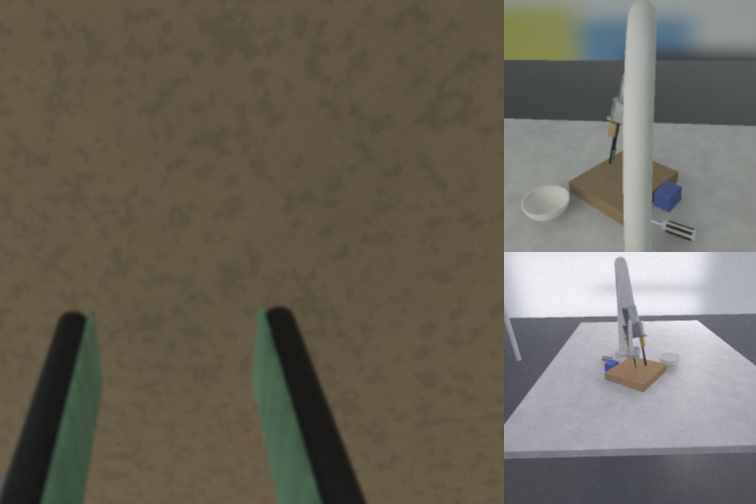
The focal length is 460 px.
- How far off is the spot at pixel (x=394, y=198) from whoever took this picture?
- 10.3 cm.
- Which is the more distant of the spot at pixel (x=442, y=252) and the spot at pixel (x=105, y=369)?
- The spot at pixel (x=105, y=369).
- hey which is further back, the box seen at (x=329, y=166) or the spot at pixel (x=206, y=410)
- The spot at pixel (x=206, y=410) is deeper.
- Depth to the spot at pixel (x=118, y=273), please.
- Looks like 11.6 cm.
